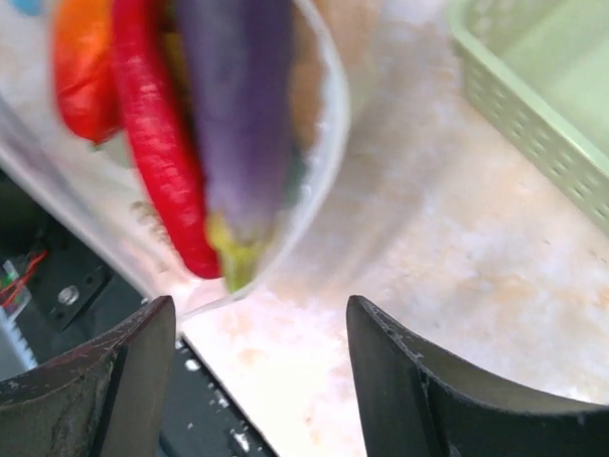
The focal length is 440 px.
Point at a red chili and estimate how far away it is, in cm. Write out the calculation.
Location: (149, 103)
Opposite edges: (131, 146), (189, 133)
Size in pixels = sqrt((189 - 131)^2 + (146 - 133)^2) = 59 px
Real size ≈ 2.5 cm
Distance from the camera = focal length * real size / size in pixels = 440 * 2.5 / 59 = 18.6 cm
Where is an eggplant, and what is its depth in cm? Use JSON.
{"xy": [236, 30], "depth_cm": 15.0}
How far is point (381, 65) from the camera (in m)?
0.288
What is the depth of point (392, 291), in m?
0.272
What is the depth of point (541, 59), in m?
0.253
